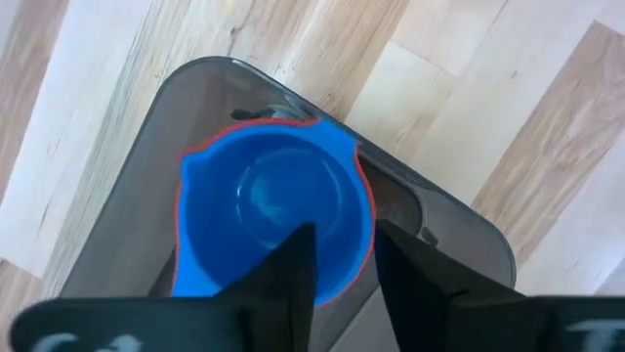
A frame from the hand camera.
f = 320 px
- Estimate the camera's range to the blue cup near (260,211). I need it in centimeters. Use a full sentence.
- From where the picture was taken, the blue cup near (260,211) is about 17.9 centimeters away.
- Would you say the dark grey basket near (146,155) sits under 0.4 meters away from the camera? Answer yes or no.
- yes
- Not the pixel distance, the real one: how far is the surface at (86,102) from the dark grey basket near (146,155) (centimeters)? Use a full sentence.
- The 3D distance between the surface at (86,102) and the dark grey basket near (146,155) comes to 5.0 centimeters.
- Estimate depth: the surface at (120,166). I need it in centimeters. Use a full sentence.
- The estimated depth of the surface at (120,166) from the camera is 19.9 centimeters.
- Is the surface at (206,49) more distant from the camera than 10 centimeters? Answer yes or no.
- yes
